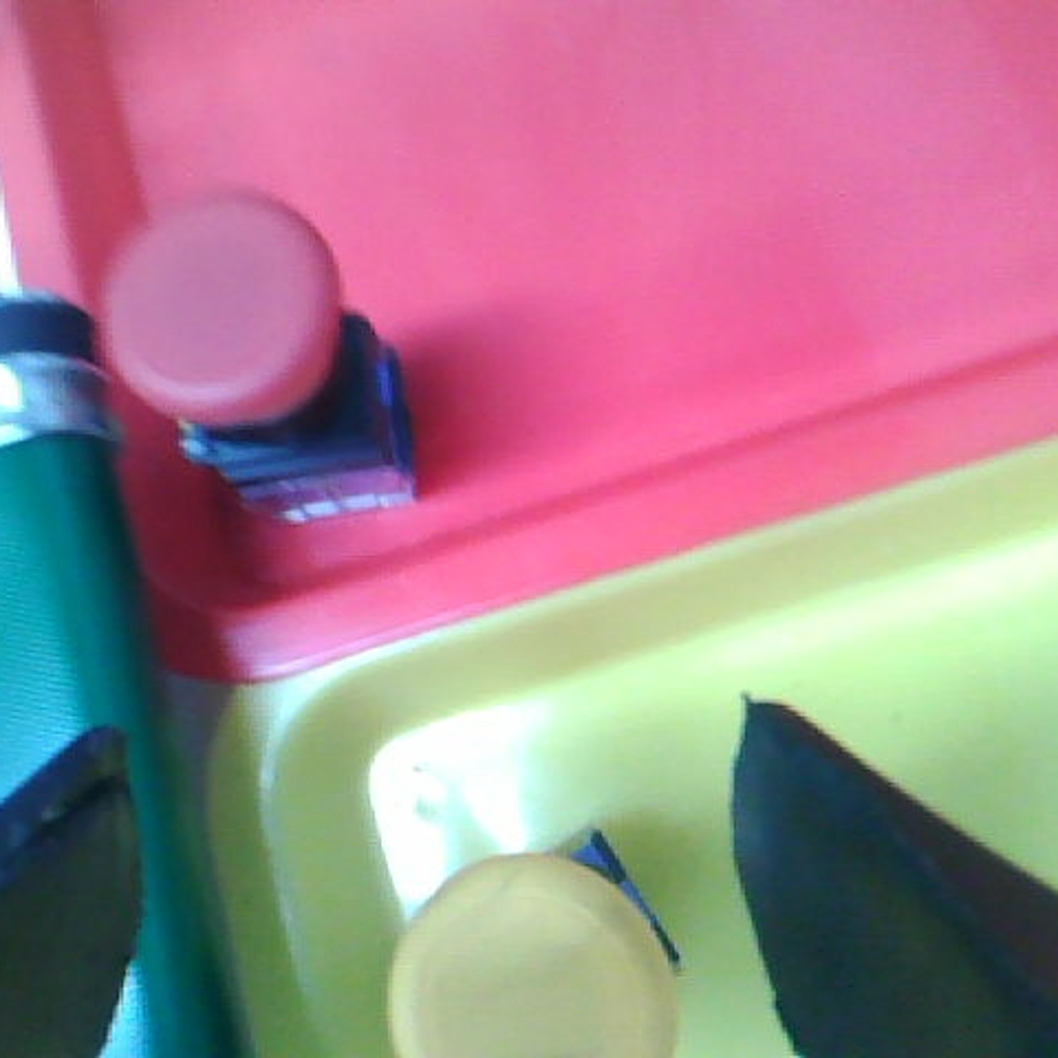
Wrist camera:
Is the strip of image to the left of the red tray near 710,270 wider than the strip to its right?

yes

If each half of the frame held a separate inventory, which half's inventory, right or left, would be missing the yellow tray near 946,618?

left

